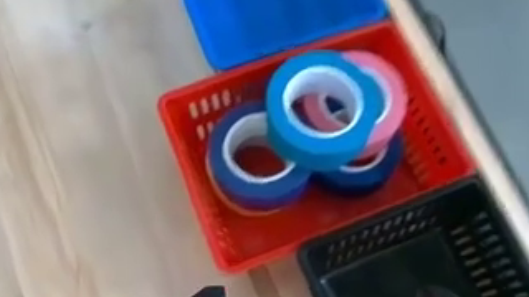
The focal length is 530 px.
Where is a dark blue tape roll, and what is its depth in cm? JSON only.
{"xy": [354, 180], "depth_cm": 32.9}
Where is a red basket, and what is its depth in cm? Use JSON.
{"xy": [252, 240], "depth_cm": 34.0}
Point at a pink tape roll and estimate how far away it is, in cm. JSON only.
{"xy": [369, 60], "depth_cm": 32.0}
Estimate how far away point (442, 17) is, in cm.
140.6
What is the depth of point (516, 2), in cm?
142.8
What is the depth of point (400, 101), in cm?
31.5
